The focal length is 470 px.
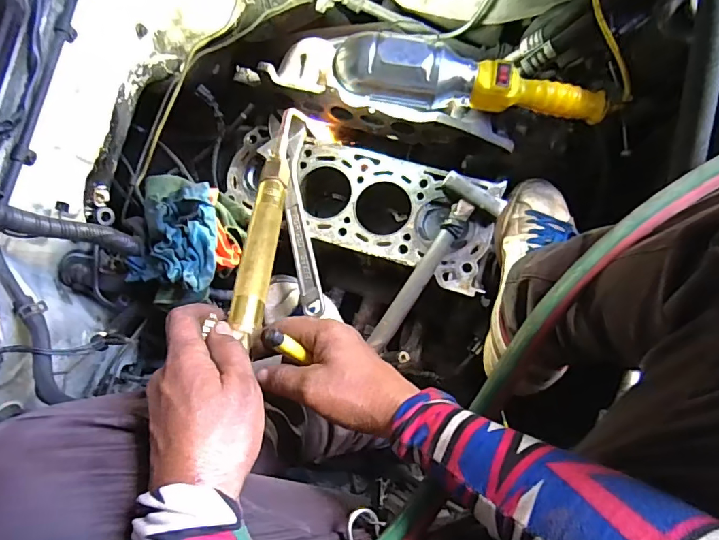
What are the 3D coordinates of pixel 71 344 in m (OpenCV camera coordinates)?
(-0.353, 0.092, 0.545)

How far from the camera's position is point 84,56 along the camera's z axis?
20.29 inches

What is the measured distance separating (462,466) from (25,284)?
499 millimetres

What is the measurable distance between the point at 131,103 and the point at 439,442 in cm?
59.5

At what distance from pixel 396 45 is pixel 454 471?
1.481 feet

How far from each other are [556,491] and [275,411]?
0.869 feet

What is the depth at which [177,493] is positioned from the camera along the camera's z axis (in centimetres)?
24.3

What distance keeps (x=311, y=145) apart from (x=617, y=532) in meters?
0.562

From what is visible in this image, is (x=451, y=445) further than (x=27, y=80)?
No

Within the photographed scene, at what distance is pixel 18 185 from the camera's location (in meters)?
0.481

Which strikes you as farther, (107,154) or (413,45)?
(107,154)

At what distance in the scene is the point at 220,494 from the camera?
0.251m

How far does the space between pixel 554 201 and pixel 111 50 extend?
1.961ft

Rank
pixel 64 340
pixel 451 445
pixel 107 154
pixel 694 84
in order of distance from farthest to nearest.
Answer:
pixel 107 154
pixel 64 340
pixel 694 84
pixel 451 445

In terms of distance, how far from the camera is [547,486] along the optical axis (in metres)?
0.258

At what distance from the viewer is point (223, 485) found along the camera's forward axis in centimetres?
25.3

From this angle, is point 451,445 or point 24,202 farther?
point 24,202

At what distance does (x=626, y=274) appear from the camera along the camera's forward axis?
338mm

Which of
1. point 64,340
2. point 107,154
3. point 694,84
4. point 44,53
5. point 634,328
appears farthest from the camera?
point 107,154

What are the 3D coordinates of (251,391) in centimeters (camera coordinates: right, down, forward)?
(-6.8, 7.6, 28.6)

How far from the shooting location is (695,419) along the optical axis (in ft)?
0.784

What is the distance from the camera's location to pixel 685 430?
0.242m

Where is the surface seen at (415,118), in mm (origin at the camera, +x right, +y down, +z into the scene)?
(68, -186, 589)
